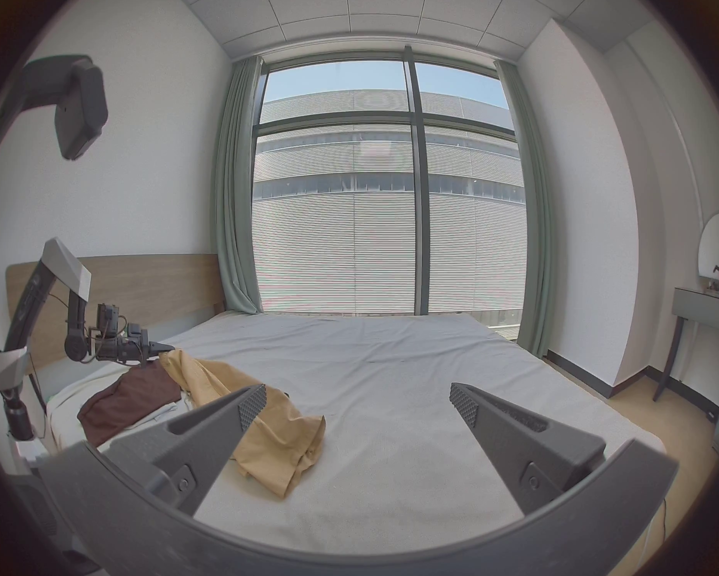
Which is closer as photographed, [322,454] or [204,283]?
[322,454]

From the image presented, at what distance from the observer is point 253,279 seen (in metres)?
1.44

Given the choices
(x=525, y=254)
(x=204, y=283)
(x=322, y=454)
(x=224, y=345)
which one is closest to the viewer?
(x=322, y=454)

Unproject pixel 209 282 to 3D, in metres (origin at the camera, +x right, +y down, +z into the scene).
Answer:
(-1.145, -0.043, 1.302)

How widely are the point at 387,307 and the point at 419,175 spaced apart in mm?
1057

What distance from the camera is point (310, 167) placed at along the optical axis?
1.45 metres

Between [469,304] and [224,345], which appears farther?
[469,304]

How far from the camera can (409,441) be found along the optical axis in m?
0.39

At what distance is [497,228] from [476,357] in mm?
1176

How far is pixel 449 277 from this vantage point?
145.3 cm

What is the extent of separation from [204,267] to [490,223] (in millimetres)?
2245

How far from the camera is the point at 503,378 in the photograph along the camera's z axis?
0.58m

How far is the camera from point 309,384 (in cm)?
62.2

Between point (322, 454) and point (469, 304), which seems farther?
point (469, 304)

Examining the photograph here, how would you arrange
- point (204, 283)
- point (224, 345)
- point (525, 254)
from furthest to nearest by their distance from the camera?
point (525, 254)
point (204, 283)
point (224, 345)

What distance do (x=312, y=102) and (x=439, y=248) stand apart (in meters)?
1.73

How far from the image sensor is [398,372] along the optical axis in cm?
70.0

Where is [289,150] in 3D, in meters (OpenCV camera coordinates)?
(-0.590, -1.161, 1.429)

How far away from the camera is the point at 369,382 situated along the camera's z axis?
64.1 centimetres

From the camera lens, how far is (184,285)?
1049mm

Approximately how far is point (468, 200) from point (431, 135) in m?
0.64

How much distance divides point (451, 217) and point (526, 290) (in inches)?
33.79

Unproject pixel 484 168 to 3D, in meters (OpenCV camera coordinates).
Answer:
(1.059, -1.003, 1.348)
